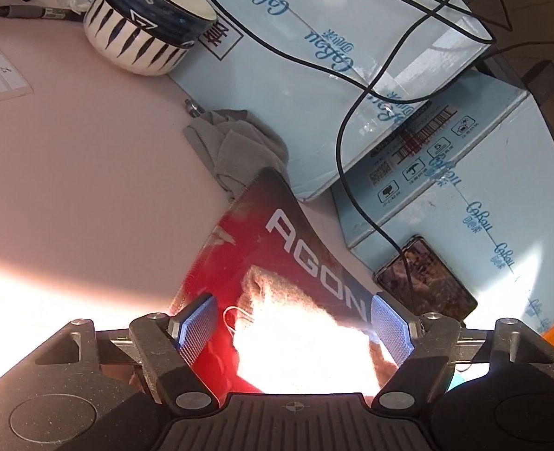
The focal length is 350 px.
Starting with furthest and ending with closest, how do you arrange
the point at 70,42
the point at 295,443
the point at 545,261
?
the point at 545,261, the point at 70,42, the point at 295,443

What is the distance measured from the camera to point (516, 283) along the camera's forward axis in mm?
414

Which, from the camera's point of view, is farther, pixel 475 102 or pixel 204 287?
pixel 475 102

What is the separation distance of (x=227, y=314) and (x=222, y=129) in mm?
179

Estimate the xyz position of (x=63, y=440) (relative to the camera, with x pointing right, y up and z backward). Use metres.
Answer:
(-0.038, -0.038, -0.044)

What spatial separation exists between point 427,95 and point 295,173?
0.158 meters

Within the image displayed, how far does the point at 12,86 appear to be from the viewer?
149 millimetres

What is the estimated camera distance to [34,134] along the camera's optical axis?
14.8 centimetres

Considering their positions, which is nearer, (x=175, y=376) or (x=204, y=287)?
(x=175, y=376)

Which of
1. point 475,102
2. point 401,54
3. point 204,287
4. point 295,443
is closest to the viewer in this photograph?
point 295,443

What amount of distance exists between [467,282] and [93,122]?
0.450 metres

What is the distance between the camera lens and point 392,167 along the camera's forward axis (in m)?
0.407

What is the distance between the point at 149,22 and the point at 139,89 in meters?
0.061

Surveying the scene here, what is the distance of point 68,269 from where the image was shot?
0.125m

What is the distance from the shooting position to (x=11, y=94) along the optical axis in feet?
0.478

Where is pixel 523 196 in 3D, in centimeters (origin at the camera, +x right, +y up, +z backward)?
(29.4, 3.3, -34.0)

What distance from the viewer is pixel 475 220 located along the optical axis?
1.171 feet

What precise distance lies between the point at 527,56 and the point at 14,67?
13.067 feet

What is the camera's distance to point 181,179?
0.763 feet

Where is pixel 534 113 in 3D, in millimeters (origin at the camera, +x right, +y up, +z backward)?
(278, 121, -286)

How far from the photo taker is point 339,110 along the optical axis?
323 millimetres

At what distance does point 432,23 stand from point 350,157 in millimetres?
162

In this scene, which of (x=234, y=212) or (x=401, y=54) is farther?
(x=401, y=54)
